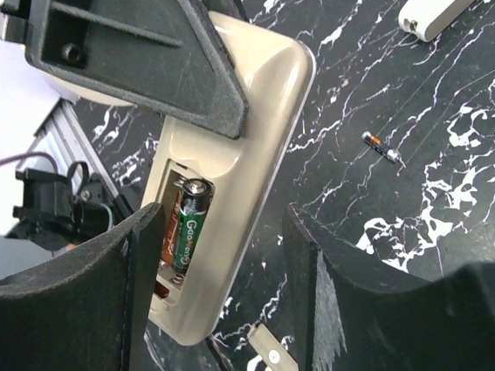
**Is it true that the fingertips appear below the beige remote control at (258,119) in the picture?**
Yes.

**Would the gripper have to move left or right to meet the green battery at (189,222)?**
left

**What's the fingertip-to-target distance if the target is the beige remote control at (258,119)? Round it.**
About 4 centimetres from the beige remote control at (258,119).

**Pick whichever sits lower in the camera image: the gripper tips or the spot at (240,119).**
In the camera image, the gripper tips appear lower than the spot at (240,119).

